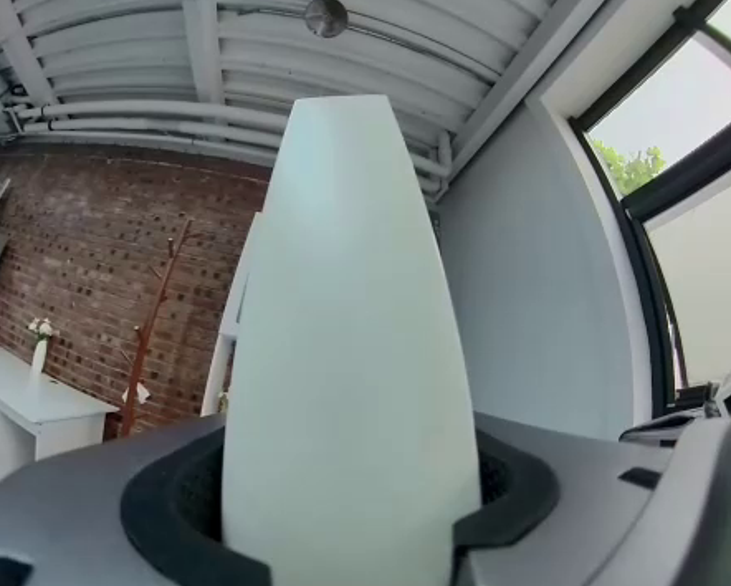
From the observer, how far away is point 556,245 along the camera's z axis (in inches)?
38.89

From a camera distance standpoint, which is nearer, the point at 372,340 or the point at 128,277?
the point at 372,340

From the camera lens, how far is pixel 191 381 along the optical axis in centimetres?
114.5

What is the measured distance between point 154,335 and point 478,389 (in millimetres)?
1838

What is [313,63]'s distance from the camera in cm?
122.6

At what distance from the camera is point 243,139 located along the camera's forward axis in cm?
137.4

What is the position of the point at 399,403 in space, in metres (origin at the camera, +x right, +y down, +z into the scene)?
(0.010, 0.031, 0.067)

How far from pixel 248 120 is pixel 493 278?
5.683 feet

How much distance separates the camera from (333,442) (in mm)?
62

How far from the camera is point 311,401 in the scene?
0.215ft

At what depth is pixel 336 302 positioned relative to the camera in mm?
78

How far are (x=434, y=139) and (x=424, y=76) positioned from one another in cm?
51.8

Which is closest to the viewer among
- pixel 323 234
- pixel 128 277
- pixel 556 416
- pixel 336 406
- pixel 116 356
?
pixel 336 406

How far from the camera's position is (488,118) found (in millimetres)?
1286

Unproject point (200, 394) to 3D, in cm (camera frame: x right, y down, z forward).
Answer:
(-87.9, 56.5, 114.5)

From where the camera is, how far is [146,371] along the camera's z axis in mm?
1066

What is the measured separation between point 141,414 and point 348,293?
1.66 m

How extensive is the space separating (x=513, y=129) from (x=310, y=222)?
70.76 inches

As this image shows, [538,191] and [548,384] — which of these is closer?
[548,384]

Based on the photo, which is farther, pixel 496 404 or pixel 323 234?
pixel 496 404

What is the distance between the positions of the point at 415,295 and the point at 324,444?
5.3 cm

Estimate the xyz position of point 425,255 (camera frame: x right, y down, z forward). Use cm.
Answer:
(2.2, -1.3, 9.0)

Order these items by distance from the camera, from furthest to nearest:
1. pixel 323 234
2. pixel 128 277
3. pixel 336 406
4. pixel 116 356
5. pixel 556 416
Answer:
pixel 128 277, pixel 116 356, pixel 556 416, pixel 323 234, pixel 336 406
